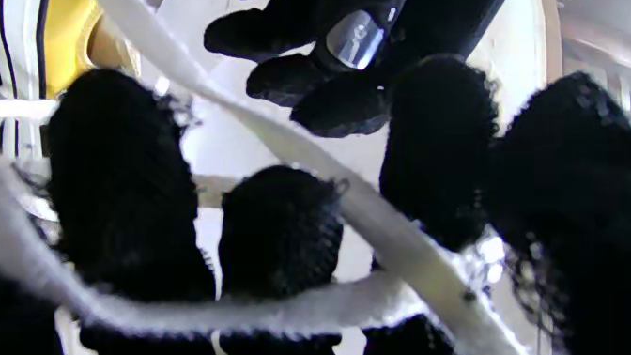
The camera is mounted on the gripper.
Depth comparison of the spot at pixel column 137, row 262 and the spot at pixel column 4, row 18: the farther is the spot at pixel column 4, row 18.
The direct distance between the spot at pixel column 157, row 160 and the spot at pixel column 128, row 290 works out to 2.0 centimetres.
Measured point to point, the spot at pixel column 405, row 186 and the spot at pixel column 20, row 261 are 6.4 centimetres apart.
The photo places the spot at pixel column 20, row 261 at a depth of 7.3 centimetres.
